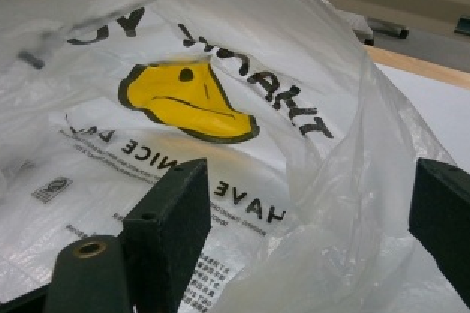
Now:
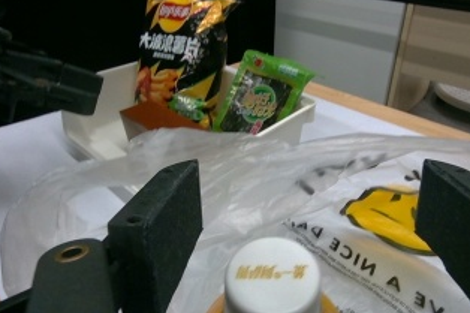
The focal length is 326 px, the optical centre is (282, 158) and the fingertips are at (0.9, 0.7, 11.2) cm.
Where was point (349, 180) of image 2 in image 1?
[114, 54]
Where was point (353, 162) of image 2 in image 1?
[98, 22]
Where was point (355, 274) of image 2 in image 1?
[148, 175]
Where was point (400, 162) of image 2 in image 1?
[163, 16]
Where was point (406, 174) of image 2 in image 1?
[183, 37]
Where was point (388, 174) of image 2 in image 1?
[162, 41]
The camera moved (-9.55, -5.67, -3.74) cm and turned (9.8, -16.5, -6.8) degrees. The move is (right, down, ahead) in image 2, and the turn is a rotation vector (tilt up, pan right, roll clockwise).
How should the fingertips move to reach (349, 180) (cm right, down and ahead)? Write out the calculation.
In image 1: (114, 54)
Lens distortion: small
Without the rotation = (114, 54) rotated by (-9.8, 16.5, 6.8) degrees = (232, 108)
Disparity in x = 232 - 349 = -117 px
Pixels from centre = 232 - 282 = -50 px
Depth = (focal length * move right - pixels from centre * move ahead) / disparity = (326 * (-9.55) - (-50) * (-3.74)) / (-117) = (-3113.3 - 187) / (-117) = -3300.3 / (-117) = 28.2 cm
Right of the camera = (x - centre x) * depth / focal length = (349 - 282) * 28.2 / 326 = 5.8 cm
Down from the camera = (y - centre y) * depth / focal length = (180 - 158) * 28.2 / 326 = 1.9 cm
From the fingertips = (right, down, depth) - fingertips = (5.8, 1.9, 28.2) - (0.9, 0.7, 11.2) = (4.9, 1.2, 17.0) cm
Between the fingers? no
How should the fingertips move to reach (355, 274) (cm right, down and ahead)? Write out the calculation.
In image 1: (148, 175)
Lens distortion: small
Without the rotation = (148, 175) rotated by (-9.8, 16.5, 6.8) degrees = (243, 219)
Disparity in x = 243 - 355 = -112 px
Pixels from centre = 243 - 282 = -39 px
Depth = (focal length * move right - pixels from centre * move ahead) / disparity = (326 * (-9.55) - (-39) * (-3.74)) / (-112) = (-3113.3 - 145.86) / (-112) = -3259.16 / (-112) = 29.1 cm
Right of the camera = (x - centre x) * depth / focal length = (355 - 282) * 29.1 / 326 = 6.5 cm
Down from the camera = (y - centre y) * depth / focal length = (274 - 158) * 29.1 / 326 = 10.4 cm
From the fingertips = (right, down, depth) - fingertips = (6.5, 10.4, 29.1) - (0.9, 0.7, 11.2) = (5.6, 9.7, 17.9) cm
Between the fingers? no
